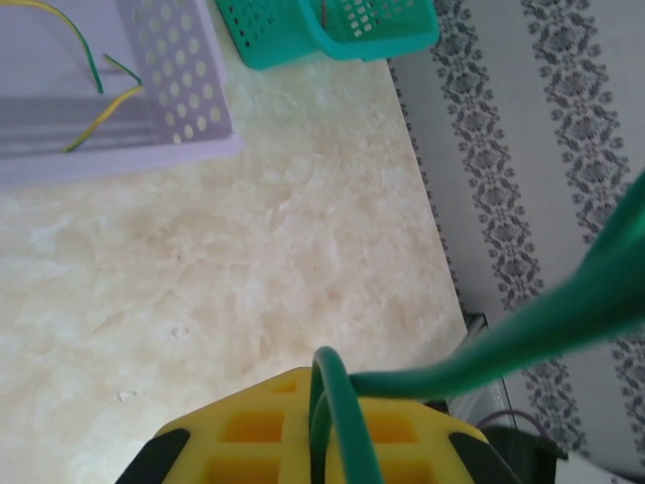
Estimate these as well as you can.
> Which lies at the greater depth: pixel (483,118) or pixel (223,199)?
pixel (483,118)
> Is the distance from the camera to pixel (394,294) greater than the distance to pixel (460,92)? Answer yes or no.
no
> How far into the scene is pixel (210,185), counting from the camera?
approximately 12.6 inches
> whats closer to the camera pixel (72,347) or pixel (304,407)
pixel (304,407)
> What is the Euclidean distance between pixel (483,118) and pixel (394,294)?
approximately 12.4 inches
